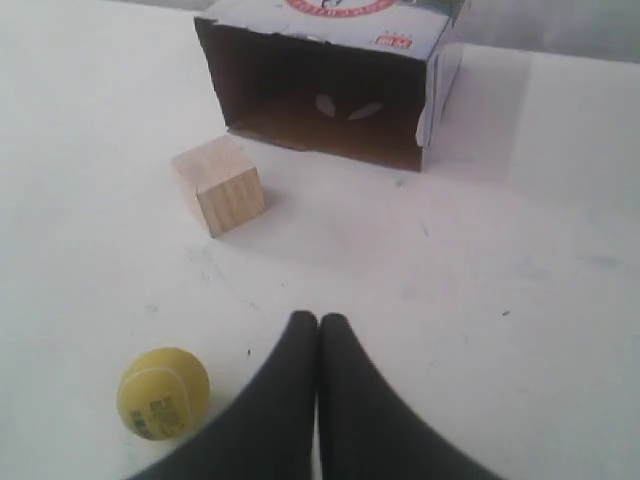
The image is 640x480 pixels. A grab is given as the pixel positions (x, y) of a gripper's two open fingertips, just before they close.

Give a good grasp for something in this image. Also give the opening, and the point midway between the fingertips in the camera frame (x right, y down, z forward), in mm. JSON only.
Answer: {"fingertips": [[173, 198], [267, 182]], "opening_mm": 89, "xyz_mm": [-92, -27, 467]}

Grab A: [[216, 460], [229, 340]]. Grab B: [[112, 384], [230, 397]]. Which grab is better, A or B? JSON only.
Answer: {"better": "B", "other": "misses"}

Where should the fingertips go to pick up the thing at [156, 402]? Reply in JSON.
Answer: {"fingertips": [[112, 440], [217, 360]]}

